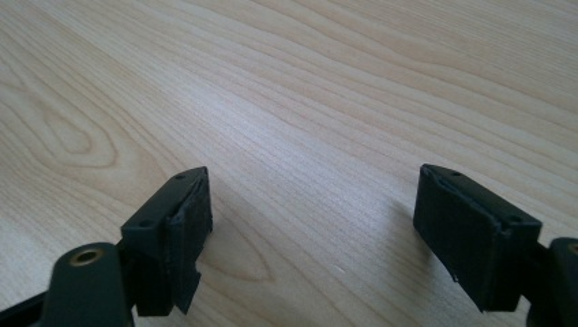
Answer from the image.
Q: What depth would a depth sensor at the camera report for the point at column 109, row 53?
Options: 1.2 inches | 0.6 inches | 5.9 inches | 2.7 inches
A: 5.9 inches
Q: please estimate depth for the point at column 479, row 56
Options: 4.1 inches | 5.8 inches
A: 5.8 inches
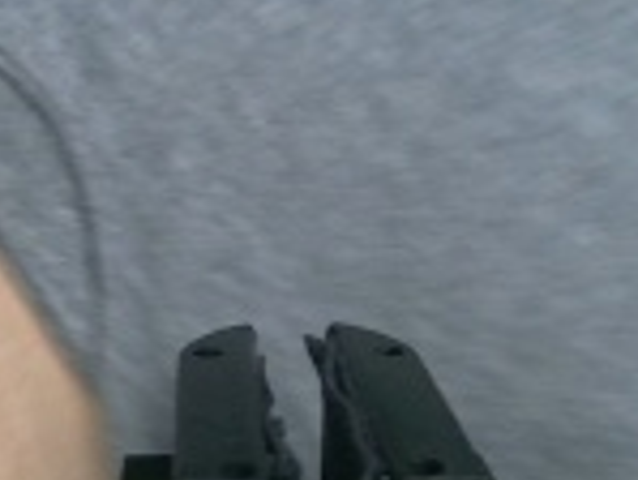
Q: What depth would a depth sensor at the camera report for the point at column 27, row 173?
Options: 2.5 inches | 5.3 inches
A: 5.3 inches
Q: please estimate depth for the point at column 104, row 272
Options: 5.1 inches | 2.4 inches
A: 5.1 inches
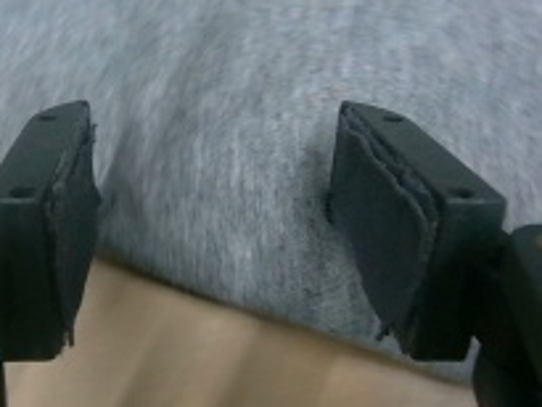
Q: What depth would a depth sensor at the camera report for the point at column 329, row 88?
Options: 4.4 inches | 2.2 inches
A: 4.4 inches
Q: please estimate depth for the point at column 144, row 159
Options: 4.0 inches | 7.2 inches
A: 4.0 inches
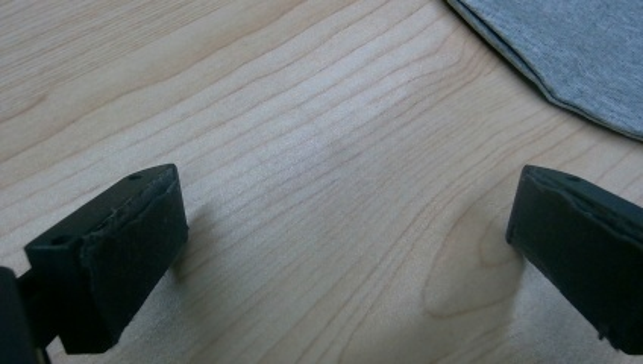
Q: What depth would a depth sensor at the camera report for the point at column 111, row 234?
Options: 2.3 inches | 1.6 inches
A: 2.3 inches
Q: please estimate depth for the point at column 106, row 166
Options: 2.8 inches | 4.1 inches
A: 4.1 inches
